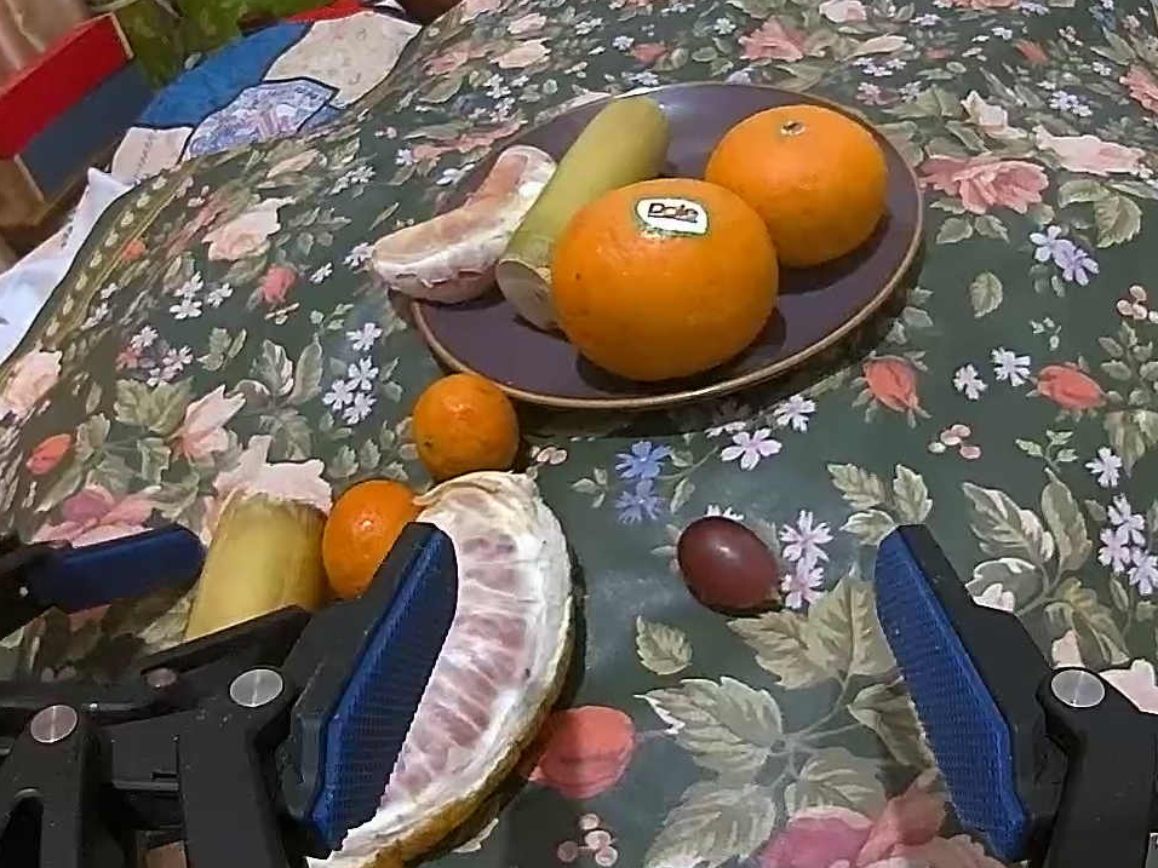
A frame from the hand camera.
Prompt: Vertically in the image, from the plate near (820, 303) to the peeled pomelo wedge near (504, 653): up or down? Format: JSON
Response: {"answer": "down"}

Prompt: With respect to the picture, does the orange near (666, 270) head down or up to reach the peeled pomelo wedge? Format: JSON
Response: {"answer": "down"}

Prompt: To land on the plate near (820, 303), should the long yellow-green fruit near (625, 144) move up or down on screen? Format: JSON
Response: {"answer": "down"}

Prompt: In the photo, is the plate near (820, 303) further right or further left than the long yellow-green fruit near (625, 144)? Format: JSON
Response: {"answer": "right"}

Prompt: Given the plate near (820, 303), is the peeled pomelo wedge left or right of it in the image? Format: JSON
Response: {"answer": "left"}

